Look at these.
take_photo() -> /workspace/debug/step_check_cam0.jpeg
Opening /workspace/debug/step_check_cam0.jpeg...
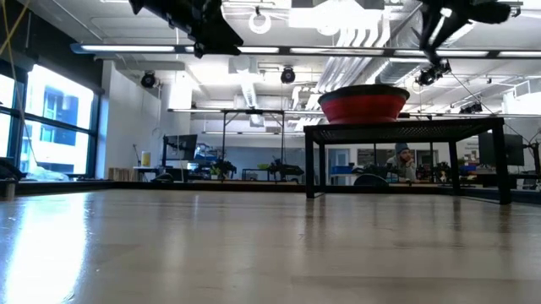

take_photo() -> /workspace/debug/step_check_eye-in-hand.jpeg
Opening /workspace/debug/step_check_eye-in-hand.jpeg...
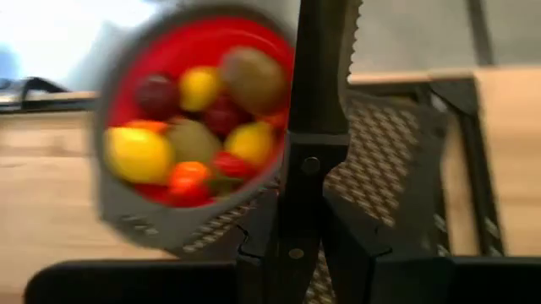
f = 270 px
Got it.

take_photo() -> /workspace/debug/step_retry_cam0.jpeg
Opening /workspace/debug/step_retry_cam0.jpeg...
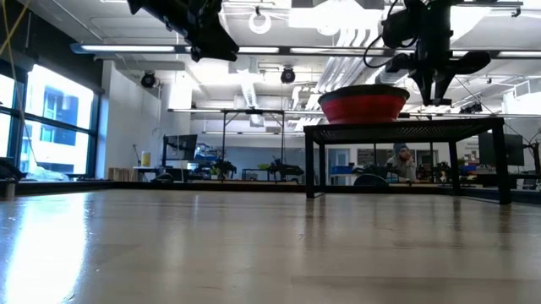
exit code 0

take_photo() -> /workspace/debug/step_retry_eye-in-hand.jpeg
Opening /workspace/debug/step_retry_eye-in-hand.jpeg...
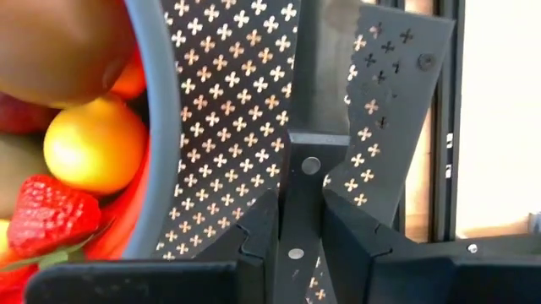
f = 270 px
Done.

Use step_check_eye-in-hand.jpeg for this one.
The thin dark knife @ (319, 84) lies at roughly 8.2 cm from the camera.
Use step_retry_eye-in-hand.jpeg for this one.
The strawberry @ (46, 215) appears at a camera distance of 10.8 cm.
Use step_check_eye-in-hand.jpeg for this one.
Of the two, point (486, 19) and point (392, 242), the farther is point (486, 19).
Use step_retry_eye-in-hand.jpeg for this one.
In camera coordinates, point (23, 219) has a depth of 10.7 cm.
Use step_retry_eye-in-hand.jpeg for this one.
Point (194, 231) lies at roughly 16.9 cm from the camera.
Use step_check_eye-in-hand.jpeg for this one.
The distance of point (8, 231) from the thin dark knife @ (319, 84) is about 67.4 cm.
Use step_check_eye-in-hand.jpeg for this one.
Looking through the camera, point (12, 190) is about 53.1 cm away.
